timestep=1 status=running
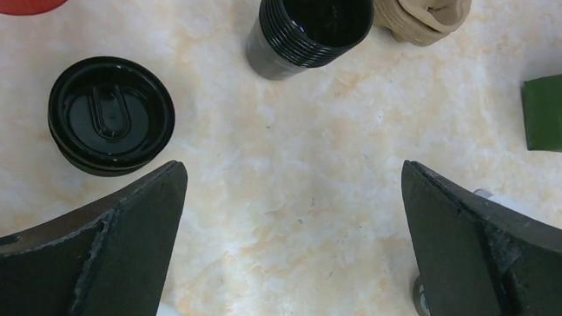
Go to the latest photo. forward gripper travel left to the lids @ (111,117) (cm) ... 11.9
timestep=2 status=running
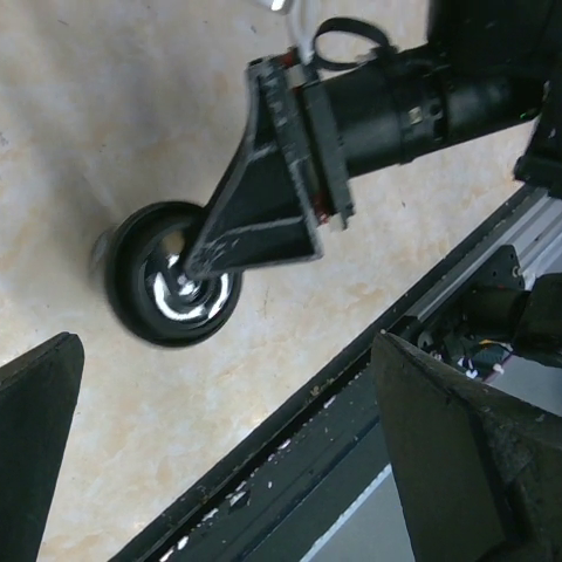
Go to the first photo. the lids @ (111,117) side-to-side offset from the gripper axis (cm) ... left by 14.9
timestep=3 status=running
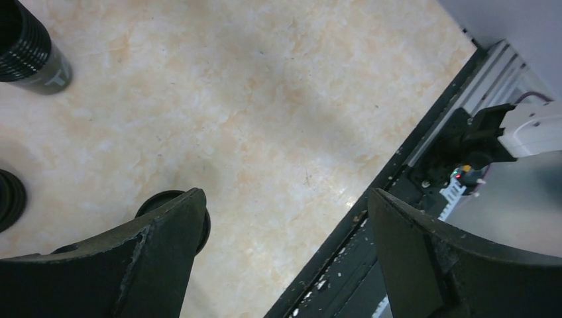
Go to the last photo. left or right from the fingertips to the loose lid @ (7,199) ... left
